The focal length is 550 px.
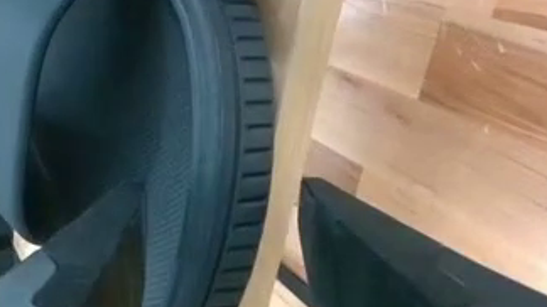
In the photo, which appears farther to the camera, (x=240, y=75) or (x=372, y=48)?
(x=372, y=48)

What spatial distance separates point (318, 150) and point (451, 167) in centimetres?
8.3

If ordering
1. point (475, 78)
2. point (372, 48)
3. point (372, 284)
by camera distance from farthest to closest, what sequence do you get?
point (372, 48), point (475, 78), point (372, 284)

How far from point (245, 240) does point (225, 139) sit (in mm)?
22

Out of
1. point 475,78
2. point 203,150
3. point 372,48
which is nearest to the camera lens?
point 203,150

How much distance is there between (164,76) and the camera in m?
0.115

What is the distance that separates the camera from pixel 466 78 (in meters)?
0.257

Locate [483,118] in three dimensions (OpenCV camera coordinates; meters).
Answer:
(0.088, -0.016, 0.253)

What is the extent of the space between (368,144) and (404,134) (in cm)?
2.2

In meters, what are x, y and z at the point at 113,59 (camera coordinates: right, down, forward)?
(-0.038, -0.022, 0.125)

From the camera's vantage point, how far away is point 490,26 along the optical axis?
0.247 m

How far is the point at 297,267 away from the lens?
1.139ft

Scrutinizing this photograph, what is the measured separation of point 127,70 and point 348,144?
0.203 meters

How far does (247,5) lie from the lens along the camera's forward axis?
113 mm

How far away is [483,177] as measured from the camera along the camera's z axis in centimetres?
25.6

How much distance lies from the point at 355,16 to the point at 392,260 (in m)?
0.241

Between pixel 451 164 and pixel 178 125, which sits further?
pixel 451 164

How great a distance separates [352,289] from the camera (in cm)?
8.7

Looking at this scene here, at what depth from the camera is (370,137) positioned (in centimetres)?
29.9

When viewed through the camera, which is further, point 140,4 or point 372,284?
point 140,4

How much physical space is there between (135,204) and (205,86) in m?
0.028

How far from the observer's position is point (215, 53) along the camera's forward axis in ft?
0.344

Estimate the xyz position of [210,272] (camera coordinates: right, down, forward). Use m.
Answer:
(-0.013, 0.024, 0.114)
